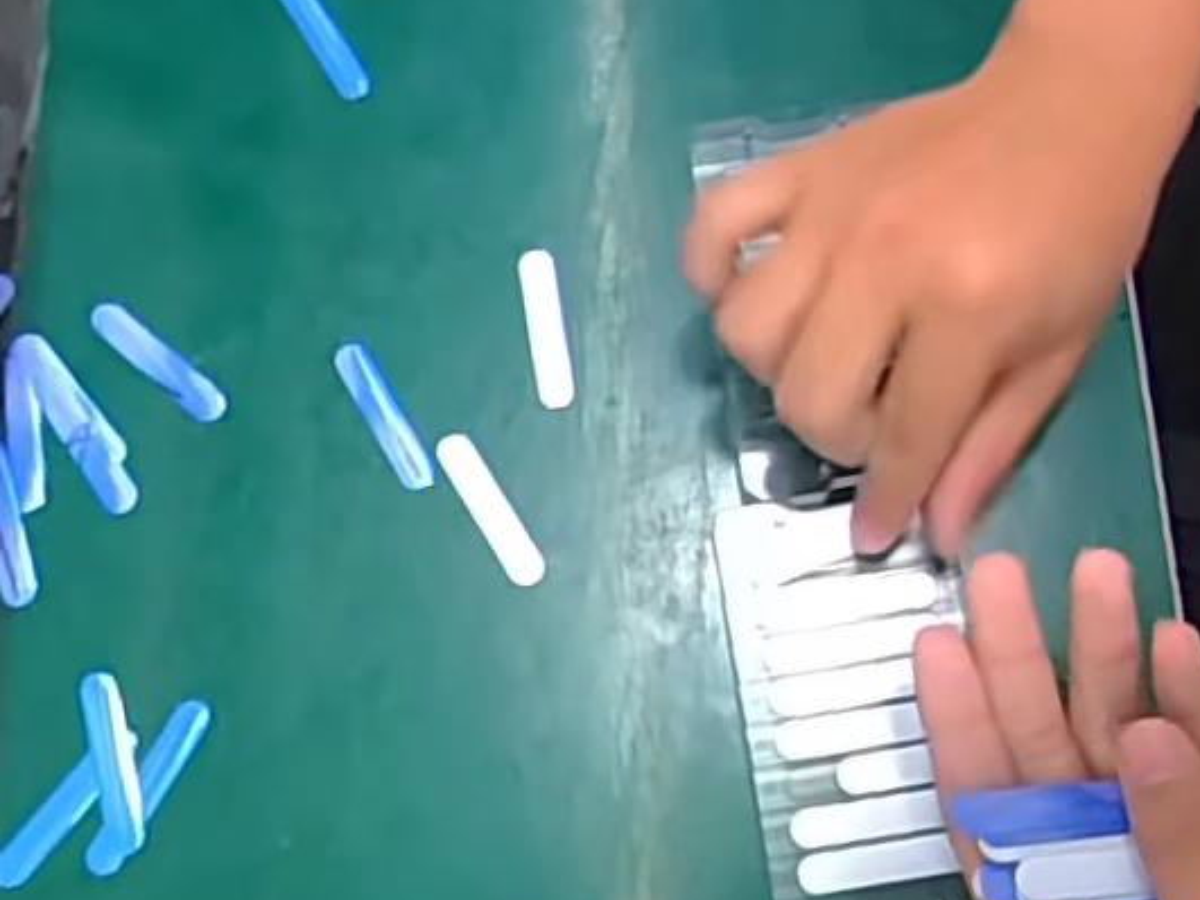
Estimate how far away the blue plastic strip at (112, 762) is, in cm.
36.5
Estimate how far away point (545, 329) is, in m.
0.40
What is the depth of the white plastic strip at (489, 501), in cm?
38.5
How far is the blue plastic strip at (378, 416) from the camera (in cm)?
39.1
